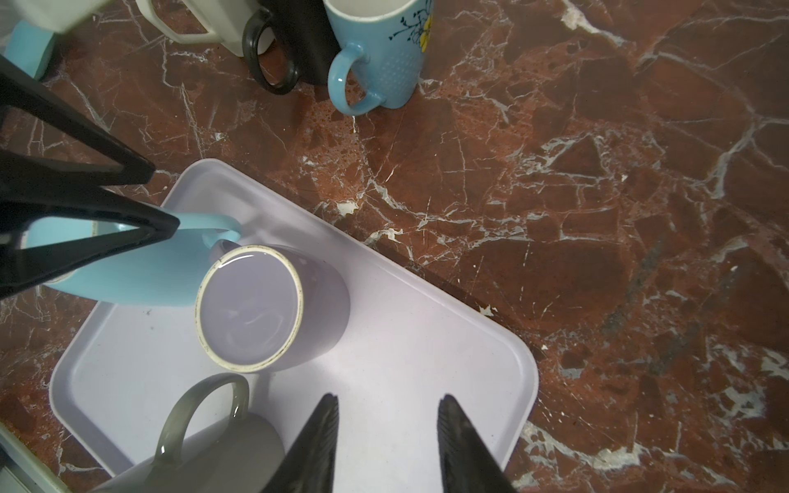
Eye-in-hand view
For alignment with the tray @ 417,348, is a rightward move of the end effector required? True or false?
True

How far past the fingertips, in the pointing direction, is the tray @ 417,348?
11.5 cm

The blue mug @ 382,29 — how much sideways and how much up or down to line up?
0.2 cm right, 12.8 cm up

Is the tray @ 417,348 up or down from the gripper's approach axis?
Down

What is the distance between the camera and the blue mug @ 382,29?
19.4 cm

